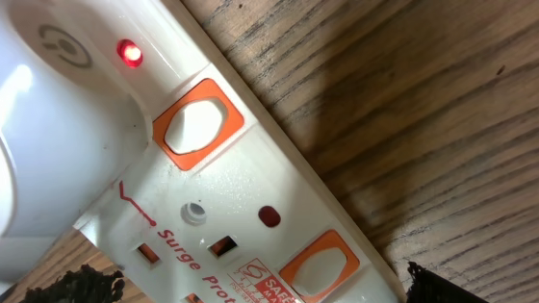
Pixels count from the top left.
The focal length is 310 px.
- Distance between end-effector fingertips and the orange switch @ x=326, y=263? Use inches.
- 0.8 inches
